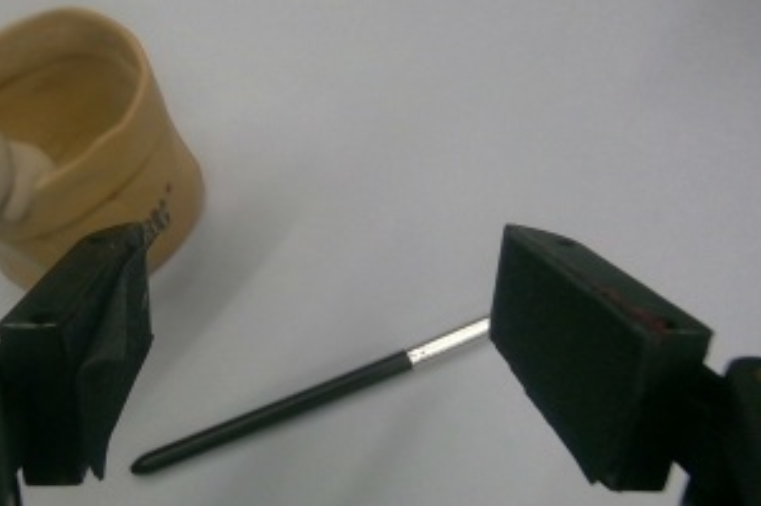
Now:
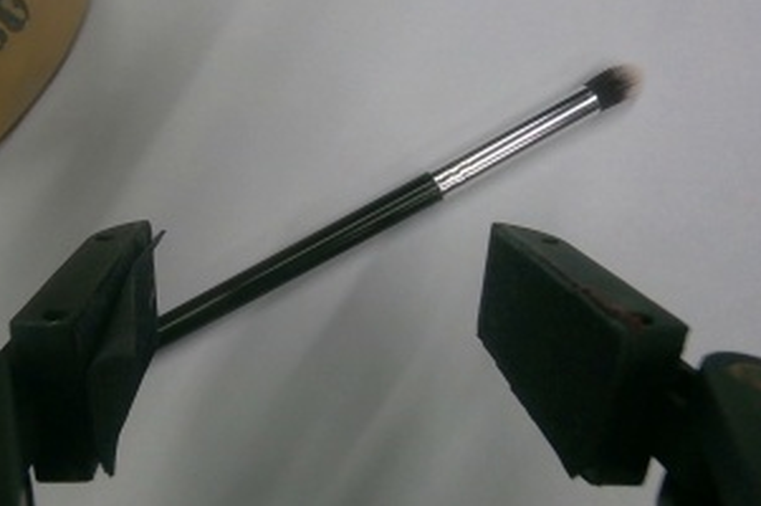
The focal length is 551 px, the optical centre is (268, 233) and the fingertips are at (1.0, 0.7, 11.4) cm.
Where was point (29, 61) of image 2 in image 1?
[160, 249]
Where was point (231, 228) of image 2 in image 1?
[267, 370]
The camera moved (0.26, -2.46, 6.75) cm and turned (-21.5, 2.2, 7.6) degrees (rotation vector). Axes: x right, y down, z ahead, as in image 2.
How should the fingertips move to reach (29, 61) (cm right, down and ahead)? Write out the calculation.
Same point in image 1: (160, 249)
Lens distortion: small
With the camera's turn undone = (160, 249) rotated by (21.5, -2.2, -7.6) degrees = (120, 51)
Shift in x = 120 - 29 = 91 px
Pixels from centre = 120 - 268 = -148 px
Depth = (focal length × move right - pixels from centre × move ahead) / shift = (551 × 0.26 - (-148) × 6.75) / 91 = (143.26 - (-999)) / 91 = 1142.26 / 91 = 12.6 cm
Right of the camera = (x - centre x) × depth / focal length = (29 - 268) × 12.6 / 551 = -5.5 cm
Down from the camera = (y - centre y) × depth / focal length = (61 - 233) × 12.6 / 551 = -3.9 cm
From the fingertips = (right, down, depth) - fingertips = (-5.5, -3.9, 12.6) - (1.0, 0.7, 11.4) = (-6.5, -4.6, 1.2) cm
Between the fingers? no
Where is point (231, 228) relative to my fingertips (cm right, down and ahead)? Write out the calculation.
Same point in image 1: (267, 370)
Lens distortion: small
With the camera's turn undone = (267, 370) rotated by (21.5, -2.2, -7.6) degrees = (250, 161)
Shift in y = 161 - 228 = -67 px
Pixels from centre = 161 - 233 = -72 px
Depth = (focal length × move down - pixels from centre × move ahead) / shift = (551 × (-2.46) - (-72) × 6.75) / (-67) = (-1355.46 - (-486)) / (-67) = -869.46 / (-67) = 13.0 cm
Right of the camera = (x - centre x) × depth / focal length = (231 - 268) × 13.0 / 551 = -0.9 cm
Down from the camera = (y - centre y) × depth / focal length = (228 - 233) × 13.0 / 551 = -0.1 cm
From the fingertips = (right, down, depth) - fingertips = (-0.9, -0.1, 13.0) - (1.0, 0.7, 11.4) = (-1.9, -0.8, 1.6) cm
Between the fingers? no
